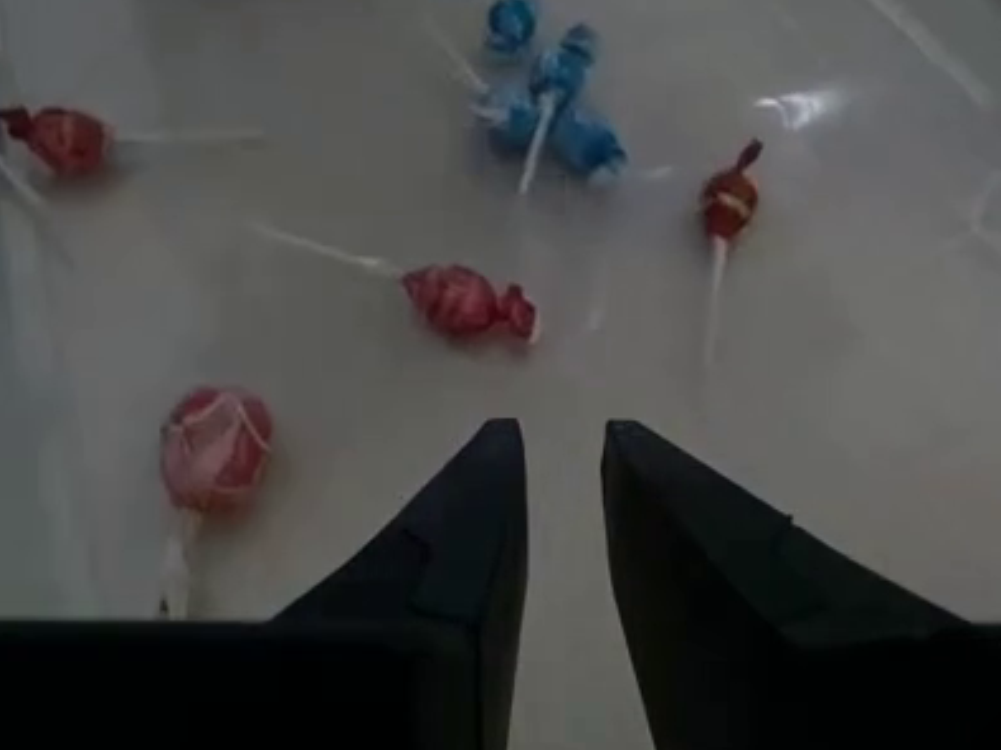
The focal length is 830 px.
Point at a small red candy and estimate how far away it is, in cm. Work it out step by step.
Pixel: (64, 133)
Edge pixels: (53, 107), (53, 173)
Apparent span = 173 - 107 = 66 px
True span: about 2.2 cm
Distance = focal length * true span / apparent span = 830 * 2.2 / 66 = 27.7 cm
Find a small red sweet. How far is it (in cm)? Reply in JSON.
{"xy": [728, 201], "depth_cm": 27.1}
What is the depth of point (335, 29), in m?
0.328
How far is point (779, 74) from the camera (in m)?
0.334
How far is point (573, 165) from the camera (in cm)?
28.8
